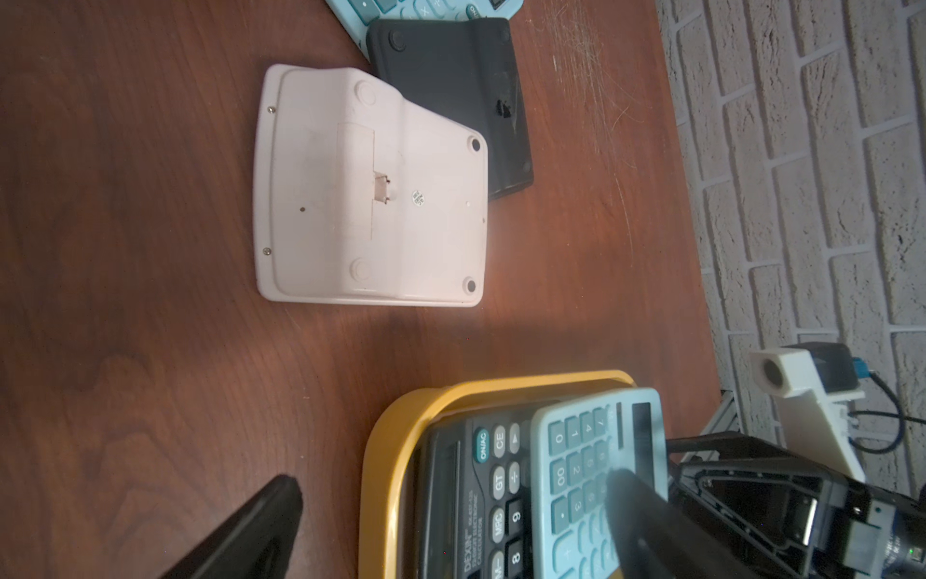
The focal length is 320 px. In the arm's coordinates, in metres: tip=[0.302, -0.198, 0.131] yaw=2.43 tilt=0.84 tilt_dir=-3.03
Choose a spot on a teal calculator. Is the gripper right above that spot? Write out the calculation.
Teal calculator: at (593, 435)
Going straight down, the gripper lands at: (331, 411)
Error right in the picture ~ 0.127 m
Error up in the picture ~ -0.015 m
Picture right, in the arm's axes = (cos(yaw), sin(yaw)) = (cos(2.43), sin(2.43)) = (-0.757, 0.653)
Picture up, in the arm's axes = (-sin(yaw), cos(yaw)) = (-0.653, -0.757)
Move = error right * picture right + error up * picture up = 0.127 * (-0.757, 0.653) + (-0.015) * (-0.653, -0.757) = (-0.086, 0.094) m
New position = tip + move = (0.302, -0.198) + (-0.086, 0.094) = (0.216, -0.104) m
Length of the move = sqrt((-0.086)**2 + 0.094**2) = 0.127 m
Lined up (within 0.02 m)? 0.127 >= 0.02, so no
